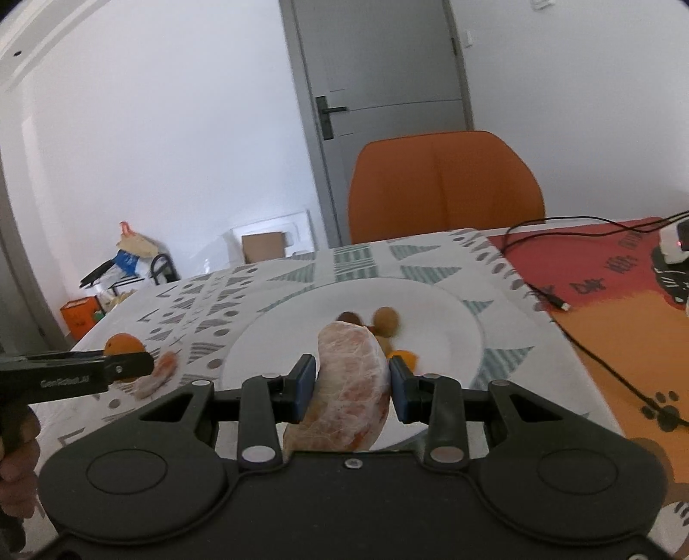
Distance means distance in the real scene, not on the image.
1. What is the Euclidean distance between the spot at pixel (x=181, y=103) and the spot at pixel (x=223, y=151)?
15.9 inches.
2. Please report the distance between the lens and the spot at pixel (x=302, y=344).
11.6 inches.
3. When you look at this picture and think about how far things are from the camera, which would you say is nearer, the spot at pixel (x=297, y=14) or the spot at pixel (x=441, y=143)?
The spot at pixel (x=441, y=143).
4. Determine whether the spot at pixel (x=181, y=103) is positioned at a distance of less than 100 inches from the camera.
Yes.
5. I need to know which is nearer the camera, the spot at pixel (x=555, y=275) or the spot at pixel (x=223, y=151).
The spot at pixel (x=555, y=275).
6. what is distance of the spot at pixel (x=113, y=277) to the camera
63.6 inches.
7. Please compute the straight-line distance between the spot at pixel (x=441, y=143) and the spot at pixel (x=302, y=344).
25.4 inches.
